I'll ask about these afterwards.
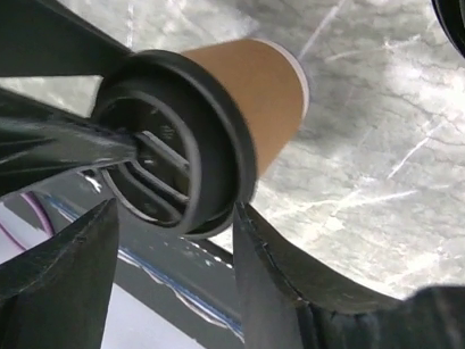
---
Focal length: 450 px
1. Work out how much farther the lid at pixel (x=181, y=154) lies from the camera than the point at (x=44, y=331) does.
by 10.4 centimetres
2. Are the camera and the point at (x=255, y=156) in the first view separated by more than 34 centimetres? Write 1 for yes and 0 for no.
0
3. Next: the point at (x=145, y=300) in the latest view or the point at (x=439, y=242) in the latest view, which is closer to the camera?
The point at (x=439, y=242) in the latest view.
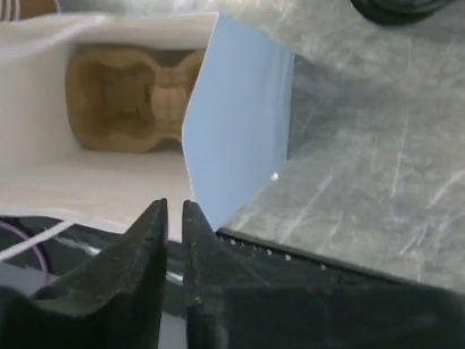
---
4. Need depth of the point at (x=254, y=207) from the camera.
It's 49.3 centimetres away.
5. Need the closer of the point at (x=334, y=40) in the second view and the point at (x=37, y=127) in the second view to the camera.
The point at (x=37, y=127) in the second view is closer.
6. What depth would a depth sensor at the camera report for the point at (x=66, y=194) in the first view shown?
I'd estimate 44.2 centimetres.
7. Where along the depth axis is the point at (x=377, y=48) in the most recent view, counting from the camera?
It's roughly 42.6 centimetres from the lens.
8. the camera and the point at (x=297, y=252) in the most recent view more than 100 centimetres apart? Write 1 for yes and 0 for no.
0
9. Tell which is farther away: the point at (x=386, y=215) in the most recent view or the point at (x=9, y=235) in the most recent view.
It would be the point at (x=9, y=235) in the most recent view.
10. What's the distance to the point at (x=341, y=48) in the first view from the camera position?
23.0 centimetres, roughly.
